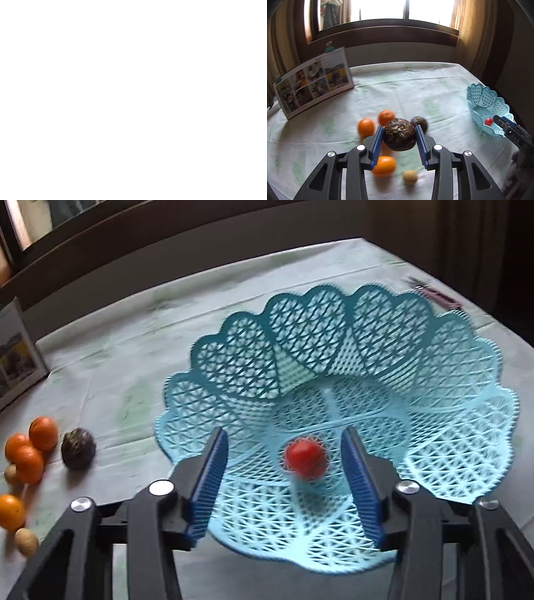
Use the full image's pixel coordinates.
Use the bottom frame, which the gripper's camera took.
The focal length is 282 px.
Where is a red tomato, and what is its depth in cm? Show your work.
Position in the image: (306, 459)
Edges: (282, 457), (327, 459)
Size in the image = sqrt((327 - 282)^2 + (459 - 457)^2) = 45 px
Actual size ≈ 2.5 cm
Distance = focal length * actual size / size in the image = 282 * 2.5 / 45 = 15.7 cm
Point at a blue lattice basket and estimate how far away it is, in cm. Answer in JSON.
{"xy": [445, 357], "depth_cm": 18.1}
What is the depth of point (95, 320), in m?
0.407
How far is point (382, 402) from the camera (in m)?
0.200
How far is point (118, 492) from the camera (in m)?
0.178
